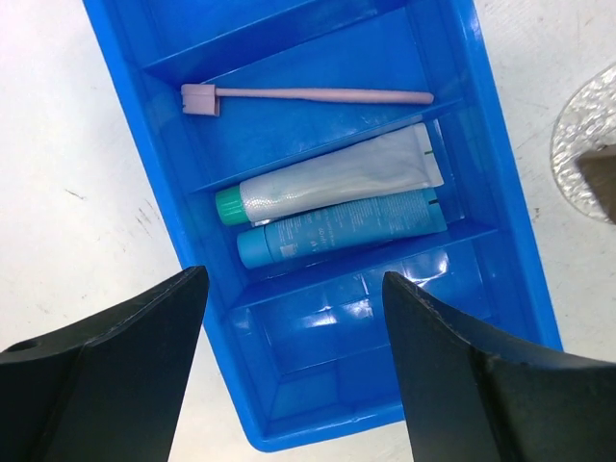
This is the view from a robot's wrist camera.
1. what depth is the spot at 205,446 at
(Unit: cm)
33.8 centimetres
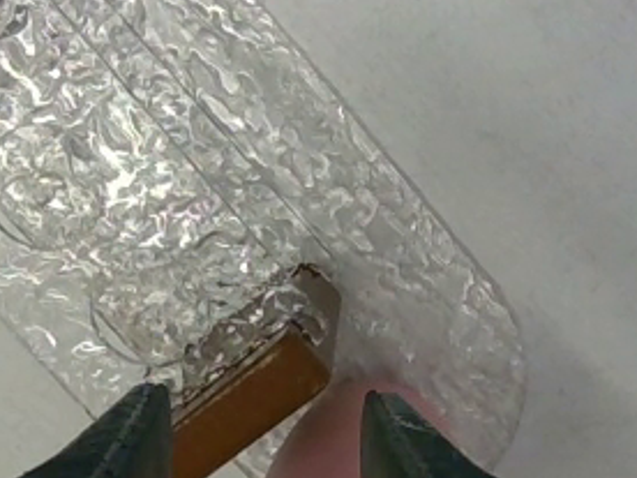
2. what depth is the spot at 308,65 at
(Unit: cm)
30.9 centimetres
